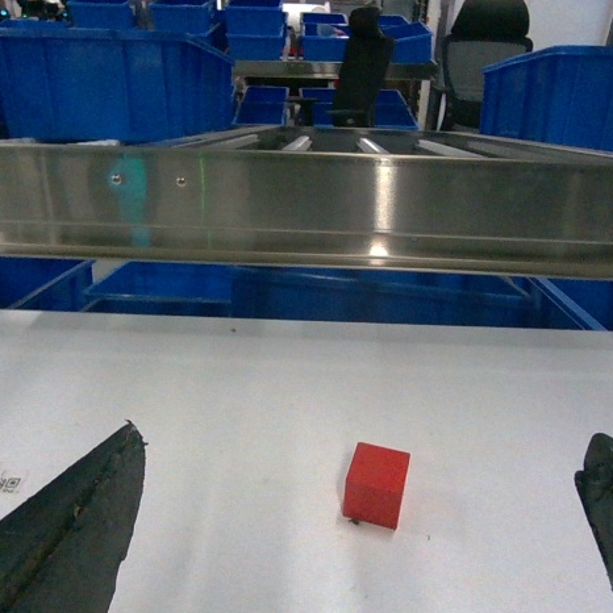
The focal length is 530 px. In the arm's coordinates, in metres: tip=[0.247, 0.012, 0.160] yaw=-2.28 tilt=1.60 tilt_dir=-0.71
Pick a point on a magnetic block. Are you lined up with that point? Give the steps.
Magnetic block: pixel (379, 486)
Where the gripper would land if it went straight down: below the picture
Gap right in the picture ≈ 0.032 m
Gap up in the picture ≈ 0.158 m
Picture right, in the arm's axes = (cos(yaw), sin(yaw)) = (cos(-2.28), sin(-2.28)) = (-0.651, -0.759)
Picture up, in the arm's axes = (-sin(yaw), cos(yaw)) = (0.759, -0.651)
Move = gap right × picture right + gap up × picture up = 0.032 × (-0.651, -0.759) + 0.158 × (0.759, -0.651) = (0.099, -0.127) m
Goal = tip + move = (0.247, 0.012) + (0.099, -0.127) = (0.346, -0.115) m
Distance to move = √(0.099² + (-0.127)²) = 0.161 m
Lined up (within 0.02 m)? 0.161 ≥ 0.02, so no
